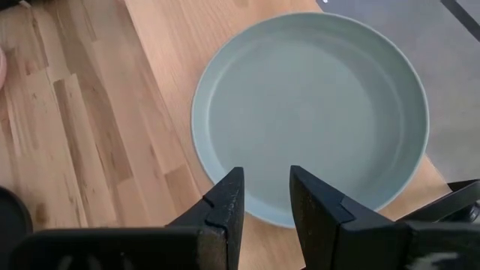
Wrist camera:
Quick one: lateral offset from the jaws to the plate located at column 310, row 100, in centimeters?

4.9 centimeters right

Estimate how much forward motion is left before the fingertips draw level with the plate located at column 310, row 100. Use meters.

0.123 meters

